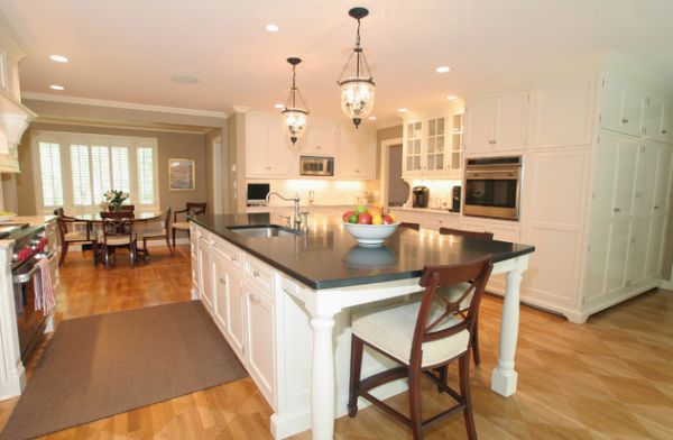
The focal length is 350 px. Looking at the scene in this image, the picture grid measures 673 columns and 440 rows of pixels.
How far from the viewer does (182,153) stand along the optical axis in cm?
745

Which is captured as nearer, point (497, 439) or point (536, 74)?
point (497, 439)

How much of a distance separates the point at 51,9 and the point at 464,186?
4.26 m

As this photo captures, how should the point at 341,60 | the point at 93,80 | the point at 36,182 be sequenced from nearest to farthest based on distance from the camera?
the point at 341,60
the point at 93,80
the point at 36,182

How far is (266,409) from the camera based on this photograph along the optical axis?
207cm

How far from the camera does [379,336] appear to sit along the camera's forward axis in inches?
66.3

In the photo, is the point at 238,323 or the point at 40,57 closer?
the point at 238,323

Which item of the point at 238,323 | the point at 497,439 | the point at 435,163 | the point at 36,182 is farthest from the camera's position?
the point at 36,182

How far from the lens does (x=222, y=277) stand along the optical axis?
270 cm

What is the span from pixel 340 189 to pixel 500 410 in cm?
524

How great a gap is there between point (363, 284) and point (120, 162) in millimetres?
7271

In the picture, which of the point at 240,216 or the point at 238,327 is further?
the point at 240,216

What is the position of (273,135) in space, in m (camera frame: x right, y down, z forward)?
(-1.06, -1.41, 5.85)

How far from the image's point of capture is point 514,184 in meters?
3.88

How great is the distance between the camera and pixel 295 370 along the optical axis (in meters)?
1.83

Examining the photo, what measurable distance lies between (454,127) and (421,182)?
1.21 m

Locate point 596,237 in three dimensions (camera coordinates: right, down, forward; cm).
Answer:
(258, 17, 348)

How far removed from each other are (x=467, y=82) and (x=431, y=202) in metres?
2.14

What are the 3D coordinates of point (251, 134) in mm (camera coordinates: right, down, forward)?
(-1370, -1388, 5676)

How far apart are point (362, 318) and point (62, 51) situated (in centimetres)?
361

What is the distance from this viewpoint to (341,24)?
8.55 feet

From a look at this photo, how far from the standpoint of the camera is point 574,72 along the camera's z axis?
3.34 m

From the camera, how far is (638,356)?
2.78m
